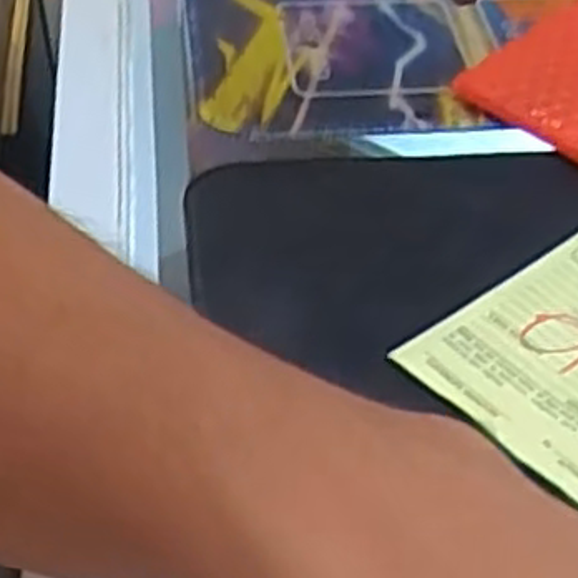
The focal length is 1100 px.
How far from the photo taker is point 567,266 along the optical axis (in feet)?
1.262

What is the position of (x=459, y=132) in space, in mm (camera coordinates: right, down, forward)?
(68, -62, 448)

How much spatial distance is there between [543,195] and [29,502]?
270 millimetres

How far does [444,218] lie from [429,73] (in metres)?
0.086

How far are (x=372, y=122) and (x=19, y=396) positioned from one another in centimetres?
28.6

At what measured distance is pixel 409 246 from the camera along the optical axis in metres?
0.413

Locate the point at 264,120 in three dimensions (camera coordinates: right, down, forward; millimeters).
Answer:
(-9, -67, 454)

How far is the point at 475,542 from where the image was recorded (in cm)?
15.4

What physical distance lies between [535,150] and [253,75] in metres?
0.120

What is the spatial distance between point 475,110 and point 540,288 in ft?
0.350

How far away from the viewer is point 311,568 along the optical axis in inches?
5.88

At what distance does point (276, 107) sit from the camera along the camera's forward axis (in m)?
0.458

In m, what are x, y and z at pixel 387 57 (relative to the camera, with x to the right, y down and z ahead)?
(0.043, -0.098, 0.485)

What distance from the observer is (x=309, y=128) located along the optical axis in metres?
0.455

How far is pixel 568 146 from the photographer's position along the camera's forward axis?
43.2 centimetres

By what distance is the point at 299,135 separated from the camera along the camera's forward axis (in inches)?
17.90

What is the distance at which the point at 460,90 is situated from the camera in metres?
0.461

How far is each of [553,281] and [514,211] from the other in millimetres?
47
